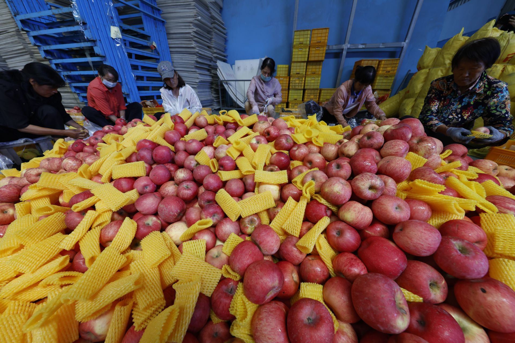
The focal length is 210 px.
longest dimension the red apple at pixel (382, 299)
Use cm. ~9.2 centimeters.
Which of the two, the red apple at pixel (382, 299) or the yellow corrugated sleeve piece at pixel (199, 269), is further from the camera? The yellow corrugated sleeve piece.
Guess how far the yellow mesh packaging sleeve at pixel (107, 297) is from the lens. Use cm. ~29.0 centimeters.
